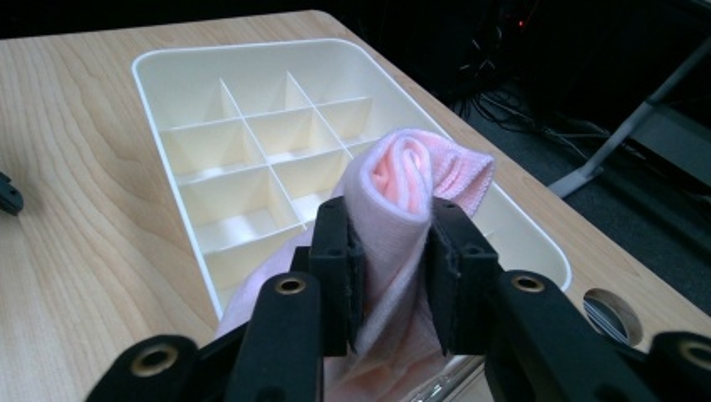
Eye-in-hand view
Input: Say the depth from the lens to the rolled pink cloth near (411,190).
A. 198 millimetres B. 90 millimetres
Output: B
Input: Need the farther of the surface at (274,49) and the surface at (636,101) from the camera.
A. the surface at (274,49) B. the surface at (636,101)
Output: B
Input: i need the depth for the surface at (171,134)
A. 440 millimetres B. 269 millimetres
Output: B
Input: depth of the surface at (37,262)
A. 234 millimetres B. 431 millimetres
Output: A
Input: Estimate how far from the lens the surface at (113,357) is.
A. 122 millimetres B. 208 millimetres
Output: B
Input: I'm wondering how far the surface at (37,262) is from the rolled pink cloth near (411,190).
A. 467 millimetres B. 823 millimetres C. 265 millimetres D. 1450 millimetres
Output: C
